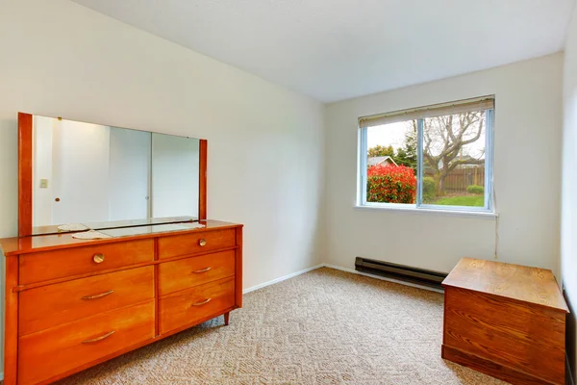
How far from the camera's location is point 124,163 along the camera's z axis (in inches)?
81.3

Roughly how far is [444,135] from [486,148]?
1.36 feet

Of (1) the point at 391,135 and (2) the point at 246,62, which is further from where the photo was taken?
(1) the point at 391,135

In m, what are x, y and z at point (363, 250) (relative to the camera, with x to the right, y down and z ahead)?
(0.95, 0.74, 3.57)

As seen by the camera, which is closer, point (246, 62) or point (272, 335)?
point (272, 335)

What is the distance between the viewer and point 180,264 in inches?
75.1

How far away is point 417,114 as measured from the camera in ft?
10.3

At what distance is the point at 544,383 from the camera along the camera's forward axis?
156cm

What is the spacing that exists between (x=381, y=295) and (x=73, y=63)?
322cm

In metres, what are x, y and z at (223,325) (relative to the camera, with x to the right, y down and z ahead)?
(-0.52, 1.06, 2.24)

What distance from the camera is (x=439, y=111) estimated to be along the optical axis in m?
3.01

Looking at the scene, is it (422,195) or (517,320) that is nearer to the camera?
(517,320)

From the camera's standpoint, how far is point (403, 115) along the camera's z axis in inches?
128

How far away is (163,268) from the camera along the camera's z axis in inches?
71.6

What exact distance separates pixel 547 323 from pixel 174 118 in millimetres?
2876

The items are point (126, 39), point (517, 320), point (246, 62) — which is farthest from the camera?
point (246, 62)

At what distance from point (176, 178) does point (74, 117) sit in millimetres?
790

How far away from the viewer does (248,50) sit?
2.42 m

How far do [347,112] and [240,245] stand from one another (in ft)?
7.79

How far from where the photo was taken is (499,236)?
2.63 m

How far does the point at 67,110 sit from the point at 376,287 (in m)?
3.17

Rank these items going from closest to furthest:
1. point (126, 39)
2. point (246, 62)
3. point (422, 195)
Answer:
point (126, 39) → point (246, 62) → point (422, 195)

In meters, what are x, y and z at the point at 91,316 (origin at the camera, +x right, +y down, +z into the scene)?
(-1.07, 0.67, 1.52)
